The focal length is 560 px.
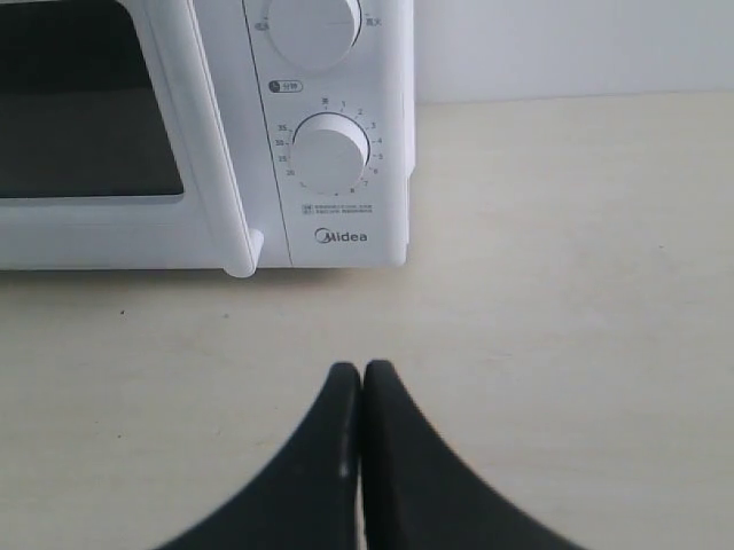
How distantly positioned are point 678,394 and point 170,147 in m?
0.323

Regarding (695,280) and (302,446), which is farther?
(695,280)

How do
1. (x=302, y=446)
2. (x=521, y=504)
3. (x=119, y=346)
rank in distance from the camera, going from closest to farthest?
(x=302, y=446) → (x=521, y=504) → (x=119, y=346)

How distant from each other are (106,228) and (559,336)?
0.298m

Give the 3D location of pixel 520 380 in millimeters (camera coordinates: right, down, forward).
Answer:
(90, 76, 331)

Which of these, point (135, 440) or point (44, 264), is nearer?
point (135, 440)

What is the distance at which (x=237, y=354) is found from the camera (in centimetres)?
36.3

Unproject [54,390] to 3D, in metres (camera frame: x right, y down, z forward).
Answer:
(-0.190, 0.085, 0.349)

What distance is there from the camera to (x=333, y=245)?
1.252 feet

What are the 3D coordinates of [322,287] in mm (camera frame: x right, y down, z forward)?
(-31, 26, 412)

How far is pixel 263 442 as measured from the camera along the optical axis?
0.308 meters

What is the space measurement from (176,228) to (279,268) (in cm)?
9.4

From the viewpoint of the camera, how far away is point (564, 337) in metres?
0.356

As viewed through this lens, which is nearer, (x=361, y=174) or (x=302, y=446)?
(x=302, y=446)

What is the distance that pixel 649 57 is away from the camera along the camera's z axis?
61.9 centimetres

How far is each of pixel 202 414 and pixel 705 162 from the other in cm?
47.9

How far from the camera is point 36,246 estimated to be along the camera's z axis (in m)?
0.388

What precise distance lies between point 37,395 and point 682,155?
557 millimetres

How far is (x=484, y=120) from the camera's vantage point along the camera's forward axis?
620mm

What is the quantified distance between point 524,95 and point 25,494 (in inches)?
23.19

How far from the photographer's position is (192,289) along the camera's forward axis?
0.419 metres

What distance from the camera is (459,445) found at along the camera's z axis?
30.0 centimetres

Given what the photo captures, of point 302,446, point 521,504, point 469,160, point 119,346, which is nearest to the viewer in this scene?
point 302,446
